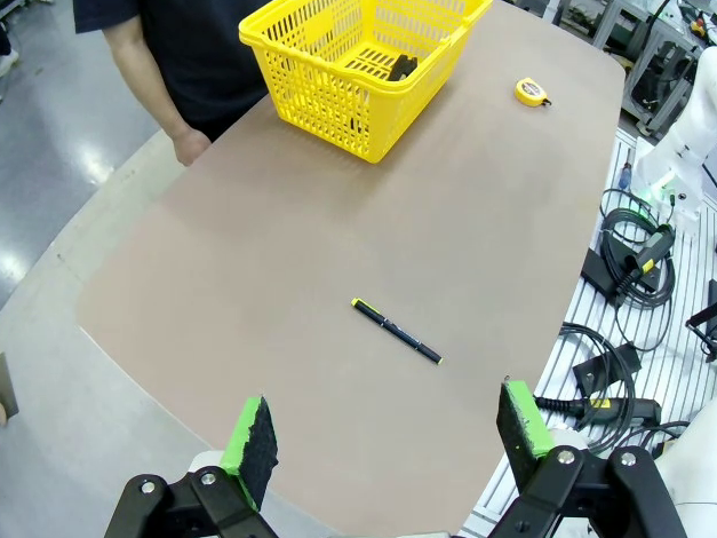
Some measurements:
Question: The spot at pixel [567, 232] is how far from the camera?
Answer: Roughly 59.2 cm.

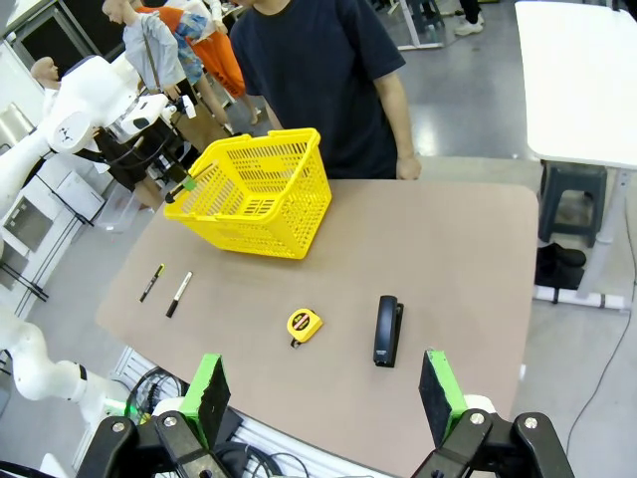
Question: The spot at pixel [280, 142] is how far from the camera?
Answer: Roughly 81.3 cm.

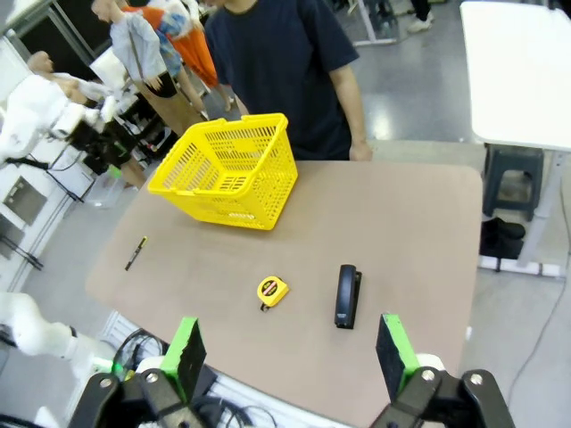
Question: The spot at pixel [413, 99] is how far from the camera?
Answer: Roughly 227.6 cm.

